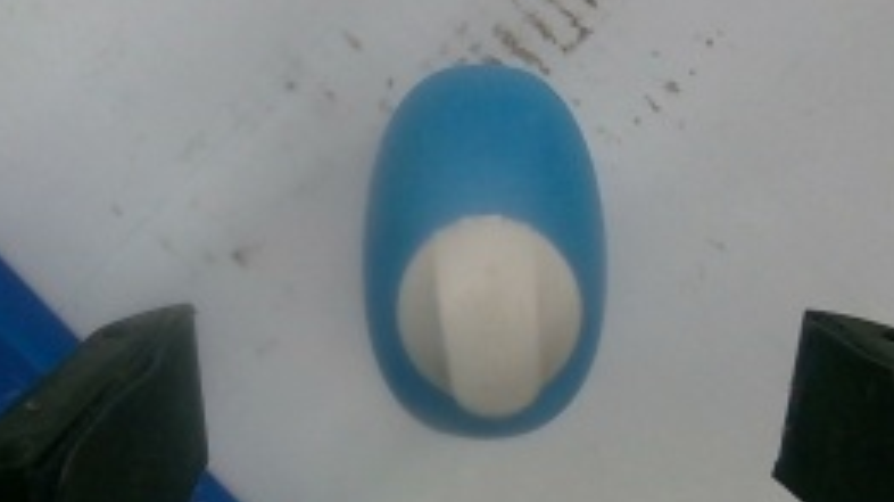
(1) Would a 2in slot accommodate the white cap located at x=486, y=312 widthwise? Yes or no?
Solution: Yes.
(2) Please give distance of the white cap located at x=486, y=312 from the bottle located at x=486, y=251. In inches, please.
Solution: 0.4in.
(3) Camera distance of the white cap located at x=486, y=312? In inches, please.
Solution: 4.9in.
